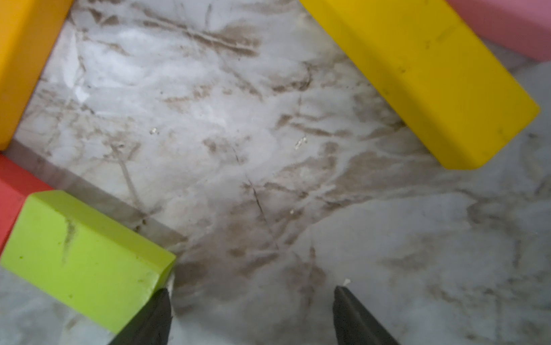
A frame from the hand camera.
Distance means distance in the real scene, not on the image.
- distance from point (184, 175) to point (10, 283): 9 centimetres.
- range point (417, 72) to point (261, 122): 6 centimetres.
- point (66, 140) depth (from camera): 9 centimetres.
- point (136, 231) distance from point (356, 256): 10 centimetres.
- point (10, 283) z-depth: 9 centimetres.
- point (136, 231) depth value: 10 centimetres.
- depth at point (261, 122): 10 centimetres.
